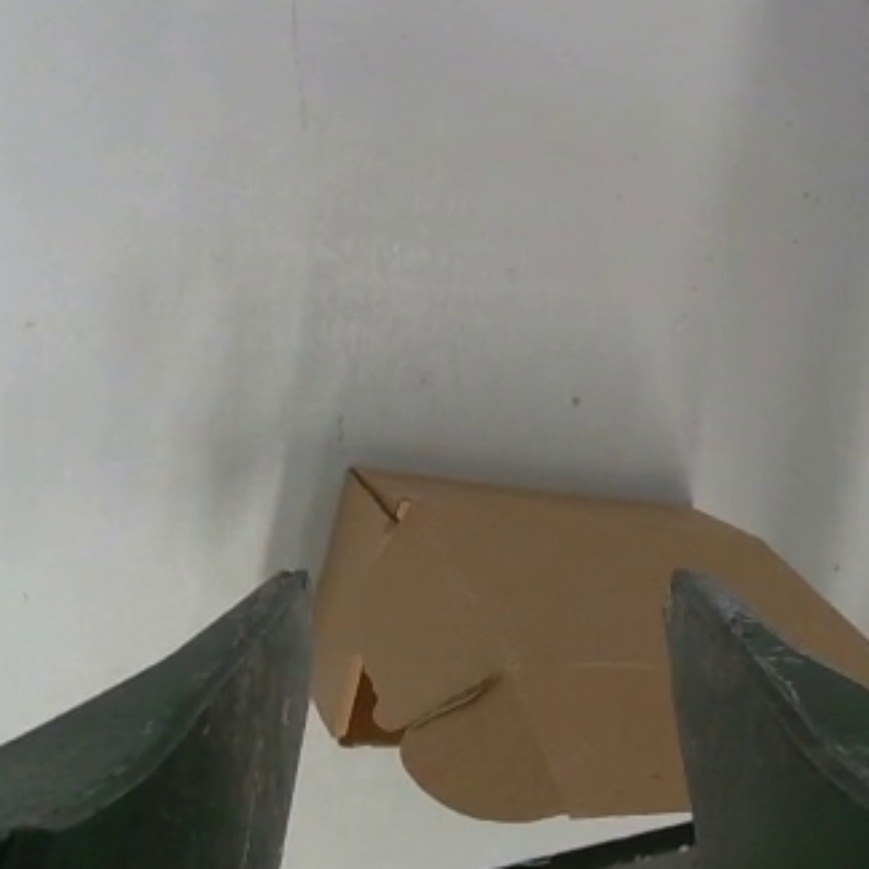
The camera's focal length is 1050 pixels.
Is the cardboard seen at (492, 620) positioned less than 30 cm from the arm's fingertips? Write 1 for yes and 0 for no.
1

